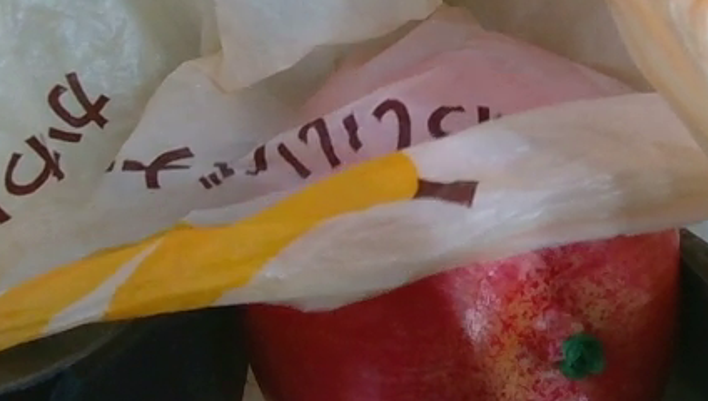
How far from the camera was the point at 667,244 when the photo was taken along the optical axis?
4.11 inches

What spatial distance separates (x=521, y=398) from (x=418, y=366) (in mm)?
15

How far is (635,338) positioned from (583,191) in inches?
1.01

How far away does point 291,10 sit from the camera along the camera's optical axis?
0.117 meters

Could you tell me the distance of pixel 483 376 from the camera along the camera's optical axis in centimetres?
9.8

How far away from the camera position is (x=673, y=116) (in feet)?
0.305

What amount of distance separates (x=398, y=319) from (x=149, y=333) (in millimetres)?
31

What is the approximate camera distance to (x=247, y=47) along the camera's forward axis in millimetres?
119

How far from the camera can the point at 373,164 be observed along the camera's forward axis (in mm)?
94

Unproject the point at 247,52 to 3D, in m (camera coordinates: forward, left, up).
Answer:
(0.119, 0.017, 0.024)

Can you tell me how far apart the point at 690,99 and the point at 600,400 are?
0.044 meters

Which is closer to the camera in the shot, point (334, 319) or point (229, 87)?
point (334, 319)

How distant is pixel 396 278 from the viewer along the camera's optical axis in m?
0.095

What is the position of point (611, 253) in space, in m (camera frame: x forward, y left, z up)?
(0.098, -0.036, -0.007)

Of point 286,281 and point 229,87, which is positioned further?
point 229,87

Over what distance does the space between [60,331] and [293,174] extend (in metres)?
0.036

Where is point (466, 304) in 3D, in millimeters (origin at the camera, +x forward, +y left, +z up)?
(96, -15, -14)

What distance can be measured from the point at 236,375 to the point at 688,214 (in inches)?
3.08

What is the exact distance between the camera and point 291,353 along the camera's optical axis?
10.7 cm

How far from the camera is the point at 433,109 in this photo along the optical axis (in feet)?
0.336

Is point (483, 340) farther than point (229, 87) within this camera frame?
No
